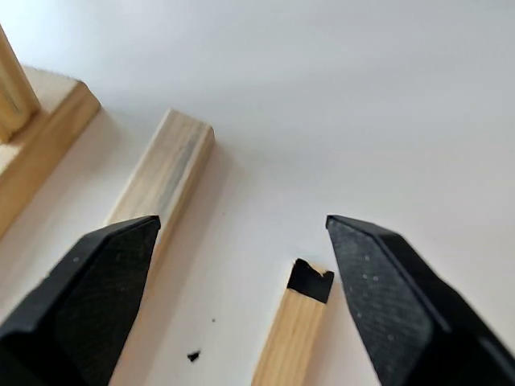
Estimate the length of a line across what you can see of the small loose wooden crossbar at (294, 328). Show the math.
Actual span ≈ 2.5 cm
Endpoints: (274, 321), (315, 336)
Span in pixels = √((315 − 274)² + (336 − 321)²) = 44 px
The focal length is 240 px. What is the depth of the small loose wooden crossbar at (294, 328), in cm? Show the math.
Depth = focal length × actual span / span in pixels = 240 × 2.5 / 44 = 13.6 cm
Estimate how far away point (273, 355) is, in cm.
13.4
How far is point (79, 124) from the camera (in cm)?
18.3
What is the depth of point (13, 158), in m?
0.15
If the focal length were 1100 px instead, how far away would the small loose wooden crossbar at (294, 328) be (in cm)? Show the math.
Depth = focal length × actual span / span in pixels = 1100 × 2.5 / 44 = 62.5 cm
